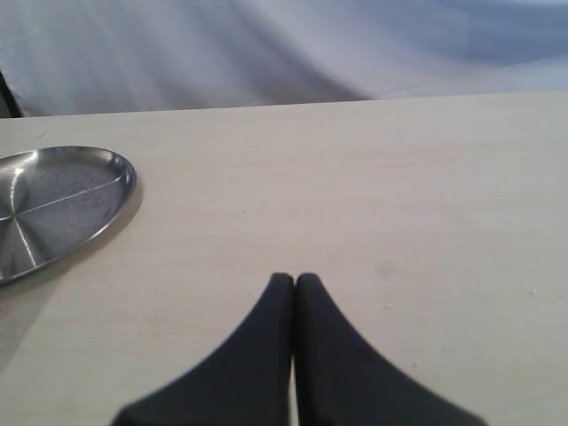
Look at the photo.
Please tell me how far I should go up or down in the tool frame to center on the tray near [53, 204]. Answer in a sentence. In the gripper's own frame, the vertical correction needed to align with the tray near [53, 204] is 93 millimeters down.
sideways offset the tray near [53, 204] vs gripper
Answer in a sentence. The sideways correction needed to align the end effector with the tray near [53, 204] is 233 millimeters left.
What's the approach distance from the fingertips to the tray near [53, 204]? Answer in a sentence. The approach depth from the fingertips to the tray near [53, 204] is about 323 millimeters.
